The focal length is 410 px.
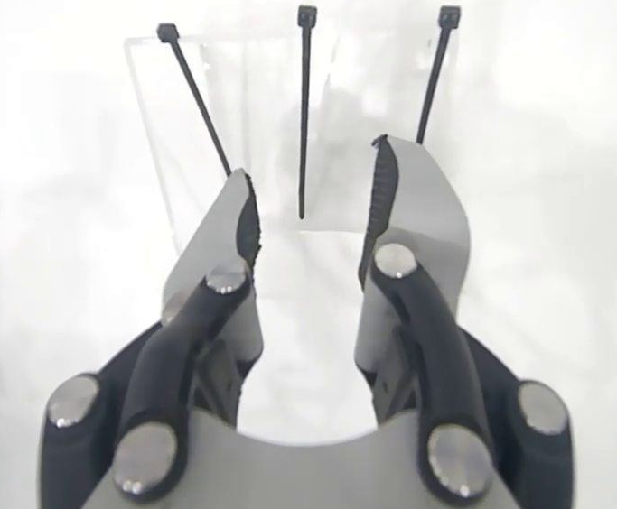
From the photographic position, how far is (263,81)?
141 mm

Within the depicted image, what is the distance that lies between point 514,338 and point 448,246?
0.123 m

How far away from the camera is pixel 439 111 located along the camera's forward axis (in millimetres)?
134

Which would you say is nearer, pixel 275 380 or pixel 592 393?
pixel 592 393

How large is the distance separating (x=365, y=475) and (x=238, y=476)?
18 millimetres

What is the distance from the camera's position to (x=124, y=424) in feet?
0.228

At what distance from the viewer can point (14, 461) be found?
7.483 ft

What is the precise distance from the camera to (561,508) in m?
0.064

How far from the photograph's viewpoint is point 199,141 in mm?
163

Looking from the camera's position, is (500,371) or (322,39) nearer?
(500,371)

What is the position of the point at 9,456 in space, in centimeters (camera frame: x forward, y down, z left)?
(223.8, 90.8, 140.5)

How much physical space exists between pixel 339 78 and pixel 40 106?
13.1cm

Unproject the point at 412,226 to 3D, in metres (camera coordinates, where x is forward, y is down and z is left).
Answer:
(0.095, -0.008, -0.025)

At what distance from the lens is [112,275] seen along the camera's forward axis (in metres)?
0.225

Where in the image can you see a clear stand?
(151, 114)

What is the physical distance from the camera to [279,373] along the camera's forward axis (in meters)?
0.242

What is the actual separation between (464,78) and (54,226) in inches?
8.16

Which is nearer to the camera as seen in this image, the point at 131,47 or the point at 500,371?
the point at 500,371
